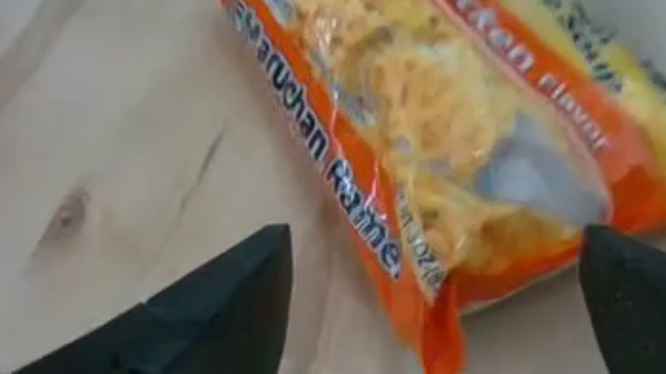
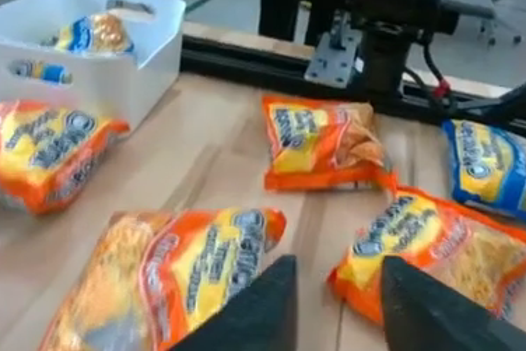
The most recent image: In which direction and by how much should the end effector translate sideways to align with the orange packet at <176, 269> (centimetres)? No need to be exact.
7 left
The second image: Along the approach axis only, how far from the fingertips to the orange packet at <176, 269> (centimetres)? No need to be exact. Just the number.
11
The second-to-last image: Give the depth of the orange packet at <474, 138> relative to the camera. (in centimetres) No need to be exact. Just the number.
15
